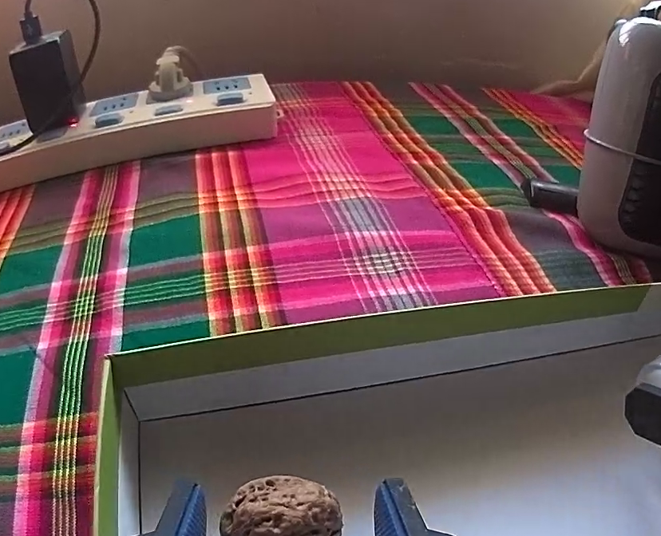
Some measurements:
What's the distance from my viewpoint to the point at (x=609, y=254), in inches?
It's roughly 9.6 in from the lens.
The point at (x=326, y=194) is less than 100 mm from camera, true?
nope
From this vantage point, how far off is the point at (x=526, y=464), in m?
Estimated at 0.146 m.
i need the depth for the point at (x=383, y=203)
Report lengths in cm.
That's 26.2 cm.
